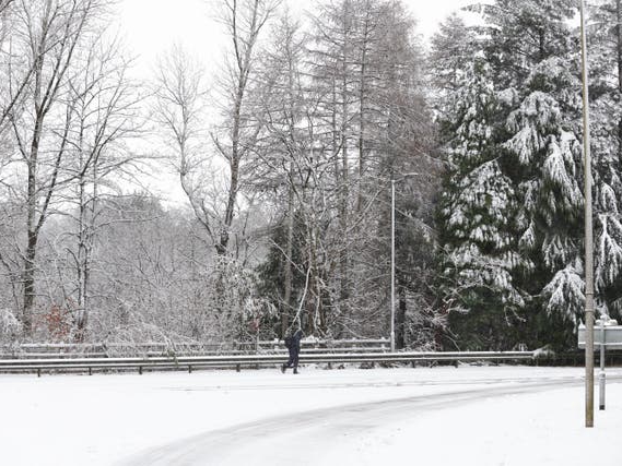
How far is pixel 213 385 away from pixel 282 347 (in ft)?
36.9

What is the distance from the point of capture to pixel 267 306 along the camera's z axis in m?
37.5

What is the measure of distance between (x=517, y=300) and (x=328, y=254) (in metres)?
8.92

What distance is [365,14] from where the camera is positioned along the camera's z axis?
3741 cm

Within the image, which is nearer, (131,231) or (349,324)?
(349,324)

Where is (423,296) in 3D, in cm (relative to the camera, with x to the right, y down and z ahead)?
(562, 316, 3992)

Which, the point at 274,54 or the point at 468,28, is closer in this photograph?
the point at 274,54

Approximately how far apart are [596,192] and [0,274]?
1036 inches

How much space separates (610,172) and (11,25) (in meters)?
27.1

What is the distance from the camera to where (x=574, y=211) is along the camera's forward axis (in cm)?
3618

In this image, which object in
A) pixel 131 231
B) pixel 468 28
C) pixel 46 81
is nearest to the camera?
pixel 46 81

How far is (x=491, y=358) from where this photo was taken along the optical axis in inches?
1376

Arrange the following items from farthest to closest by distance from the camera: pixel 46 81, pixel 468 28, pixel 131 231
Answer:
pixel 131 231 > pixel 468 28 > pixel 46 81

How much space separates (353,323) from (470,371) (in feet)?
23.6

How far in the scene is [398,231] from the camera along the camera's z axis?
39978 millimetres

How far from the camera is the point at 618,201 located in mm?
37279

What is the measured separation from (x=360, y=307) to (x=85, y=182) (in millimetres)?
13866

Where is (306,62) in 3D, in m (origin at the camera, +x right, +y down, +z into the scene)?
(-0.20, -7.94, 37.25)

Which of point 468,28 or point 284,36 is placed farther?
point 468,28

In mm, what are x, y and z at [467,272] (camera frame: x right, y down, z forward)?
(7176, 1807, 36734)

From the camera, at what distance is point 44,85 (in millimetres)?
35538

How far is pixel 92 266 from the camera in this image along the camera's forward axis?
3561 cm

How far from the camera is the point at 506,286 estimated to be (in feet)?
119
